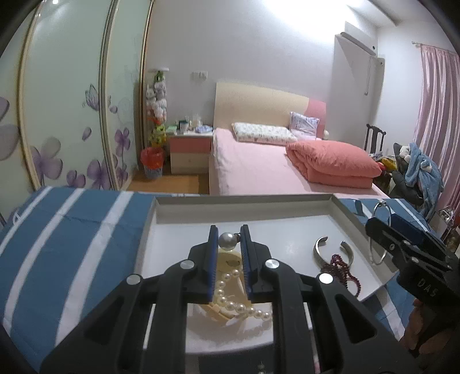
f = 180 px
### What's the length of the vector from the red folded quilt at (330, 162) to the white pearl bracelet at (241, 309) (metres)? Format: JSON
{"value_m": 1.114}

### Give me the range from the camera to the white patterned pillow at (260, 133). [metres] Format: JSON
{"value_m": 1.662}

